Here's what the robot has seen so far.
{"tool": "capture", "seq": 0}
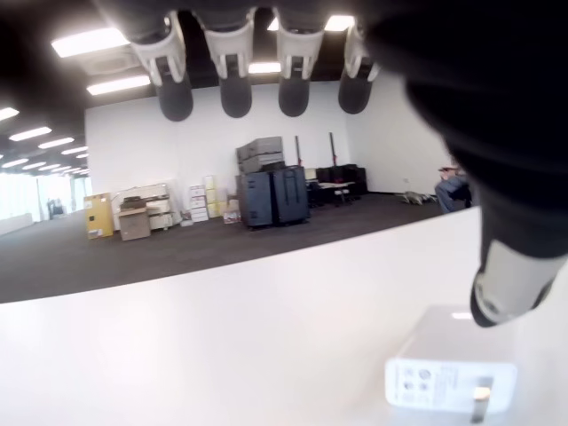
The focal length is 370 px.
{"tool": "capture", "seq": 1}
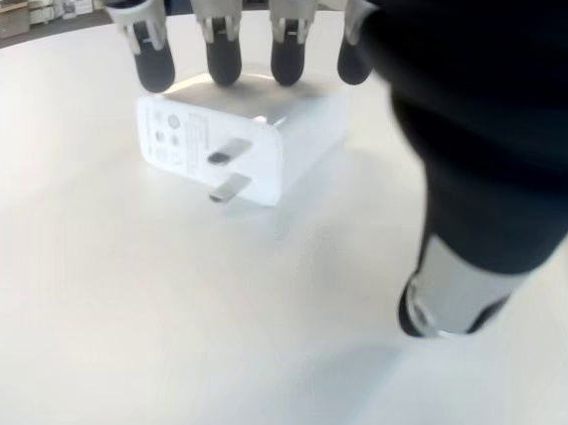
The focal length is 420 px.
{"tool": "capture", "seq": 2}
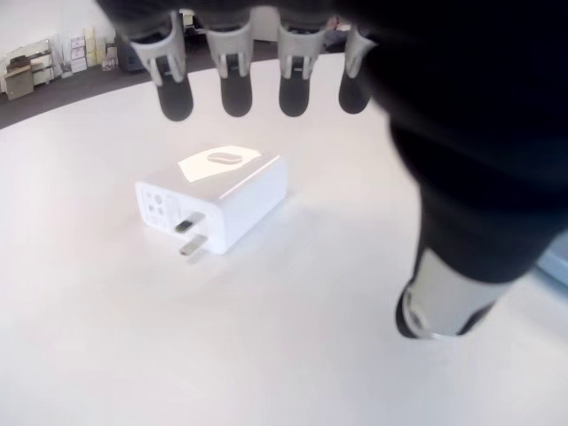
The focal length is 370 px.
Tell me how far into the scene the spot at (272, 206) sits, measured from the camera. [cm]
around 25.5 centimetres

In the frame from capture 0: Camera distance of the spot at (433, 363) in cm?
around 13.2 centimetres

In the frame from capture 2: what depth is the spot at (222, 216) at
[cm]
around 20.7 centimetres

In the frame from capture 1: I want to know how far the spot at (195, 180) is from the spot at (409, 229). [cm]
around 9.0 centimetres

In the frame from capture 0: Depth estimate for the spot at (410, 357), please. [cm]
around 13.9 centimetres

